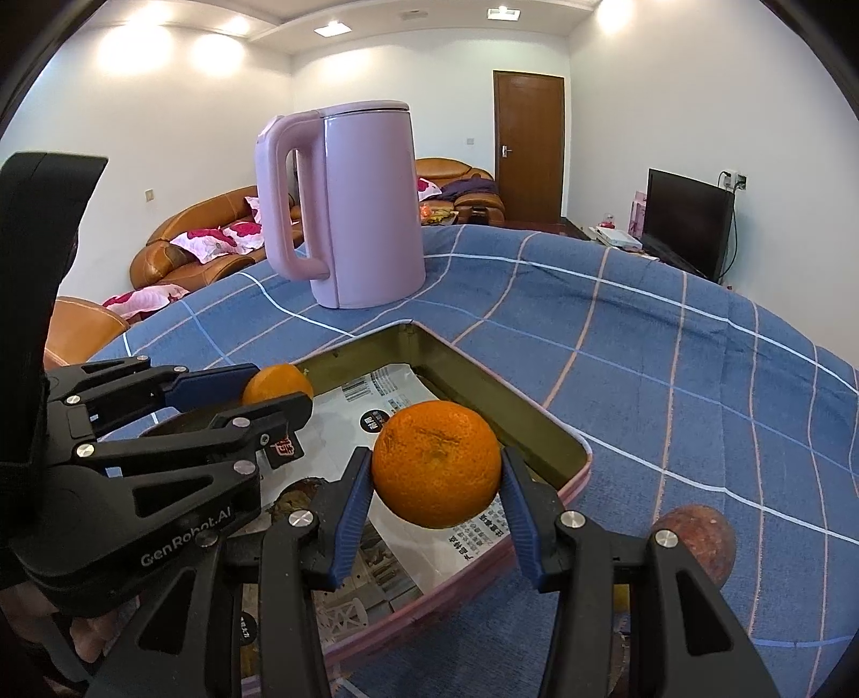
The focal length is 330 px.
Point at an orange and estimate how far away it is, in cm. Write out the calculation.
Pixel: (436, 454)
Opposite edges: (372, 464), (500, 464)
Apparent size = 500 - 372 = 128 px
True size ≈ 4.2 cm
Distance = focal length × true size / apparent size = 330 × 4.2 / 128 = 10.8 cm
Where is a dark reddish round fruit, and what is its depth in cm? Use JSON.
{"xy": [693, 526], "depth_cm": 9.0}
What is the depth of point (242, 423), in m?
0.105
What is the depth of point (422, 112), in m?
3.073
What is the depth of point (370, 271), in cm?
31.6
